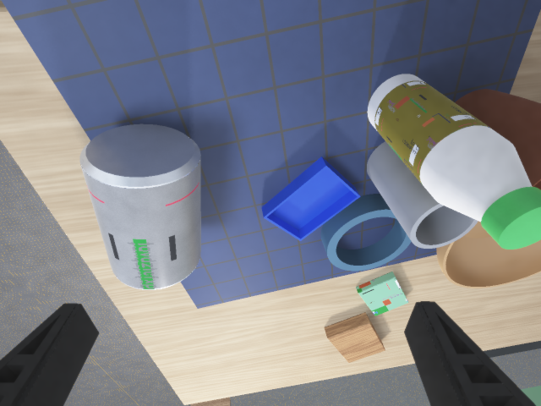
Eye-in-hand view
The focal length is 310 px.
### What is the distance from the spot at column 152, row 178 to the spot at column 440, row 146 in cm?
16.7

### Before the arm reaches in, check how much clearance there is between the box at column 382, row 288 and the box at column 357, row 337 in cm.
1.1

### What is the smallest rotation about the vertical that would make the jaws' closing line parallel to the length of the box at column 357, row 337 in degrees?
66

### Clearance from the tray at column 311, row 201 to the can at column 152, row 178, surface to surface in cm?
6.0

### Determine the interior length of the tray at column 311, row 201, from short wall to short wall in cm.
7.2

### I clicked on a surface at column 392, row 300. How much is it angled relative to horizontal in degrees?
0

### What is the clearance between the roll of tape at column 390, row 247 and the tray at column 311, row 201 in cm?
0.8

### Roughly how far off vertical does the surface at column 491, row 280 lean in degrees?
6

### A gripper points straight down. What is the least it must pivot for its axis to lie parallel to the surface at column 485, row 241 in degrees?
68

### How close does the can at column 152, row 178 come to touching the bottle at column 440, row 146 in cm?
13.4

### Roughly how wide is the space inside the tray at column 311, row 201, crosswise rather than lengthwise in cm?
5.1

